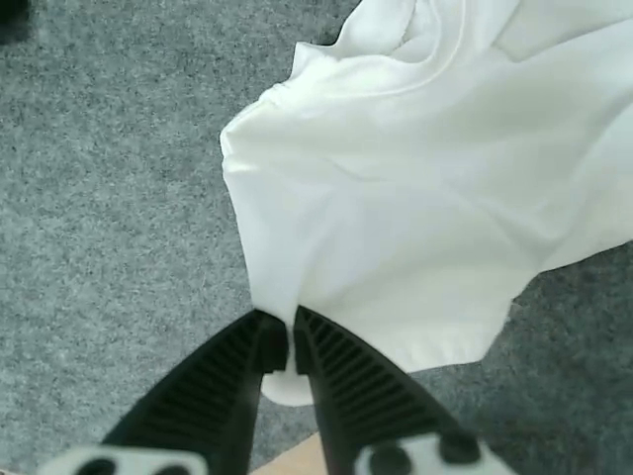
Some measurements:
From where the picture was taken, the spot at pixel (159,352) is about 247 mm away.
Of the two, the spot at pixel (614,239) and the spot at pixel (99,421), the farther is the spot at pixel (99,421).
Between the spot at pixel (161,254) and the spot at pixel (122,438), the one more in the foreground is the spot at pixel (122,438).
